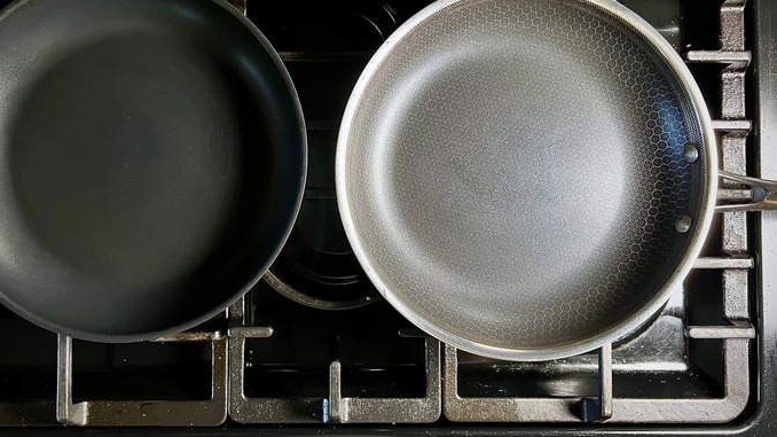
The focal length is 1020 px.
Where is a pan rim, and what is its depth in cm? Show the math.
Location: (706, 185)
Edge pixels: (352, 92), (703, 240)
Apparent size = sqrt((703 - 352)^2 + (240 - 92)^2) = 381 px
Physical size: about 30.0 cm
Distance = focal length * physical size / apparent size = 1020 * 30.0 / 381 = 80.3 cm
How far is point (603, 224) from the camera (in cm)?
86.6
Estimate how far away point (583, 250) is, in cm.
87.0
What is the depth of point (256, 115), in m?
0.86
